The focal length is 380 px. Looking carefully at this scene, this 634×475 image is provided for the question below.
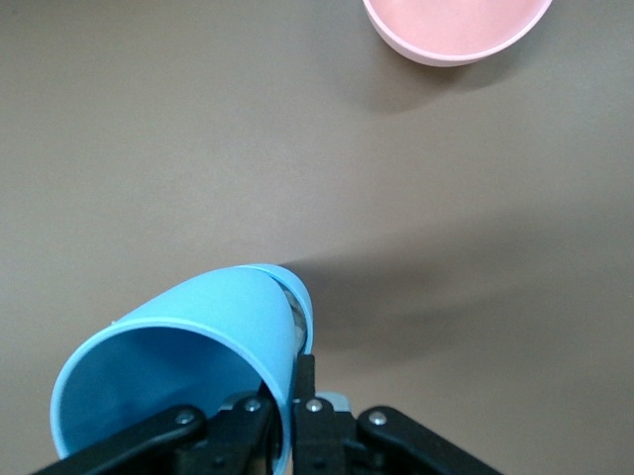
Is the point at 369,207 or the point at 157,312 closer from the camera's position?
the point at 157,312

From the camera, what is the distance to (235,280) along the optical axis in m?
0.18

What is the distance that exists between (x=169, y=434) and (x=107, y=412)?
0.200 ft

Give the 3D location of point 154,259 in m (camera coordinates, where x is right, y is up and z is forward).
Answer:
(-0.143, -0.018, 0.331)

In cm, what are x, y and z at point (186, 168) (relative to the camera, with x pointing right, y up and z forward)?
(-11.3, 6.0, 32.4)

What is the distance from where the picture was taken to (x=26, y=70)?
326 millimetres

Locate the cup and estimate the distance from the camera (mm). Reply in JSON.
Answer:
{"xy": [188, 356], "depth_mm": 202}

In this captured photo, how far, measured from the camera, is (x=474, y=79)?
1.010 feet

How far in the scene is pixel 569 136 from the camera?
307 mm

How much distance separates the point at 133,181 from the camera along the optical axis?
32.7 centimetres

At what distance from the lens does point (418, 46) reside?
29.6 centimetres

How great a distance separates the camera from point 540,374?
0.32 meters

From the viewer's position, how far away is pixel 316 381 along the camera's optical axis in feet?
1.08

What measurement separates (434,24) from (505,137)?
0.347 ft

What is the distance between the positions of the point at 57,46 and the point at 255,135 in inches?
7.32

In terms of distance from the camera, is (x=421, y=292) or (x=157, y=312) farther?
(x=421, y=292)

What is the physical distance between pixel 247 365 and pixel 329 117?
0.671 feet

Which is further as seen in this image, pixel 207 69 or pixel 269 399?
pixel 207 69
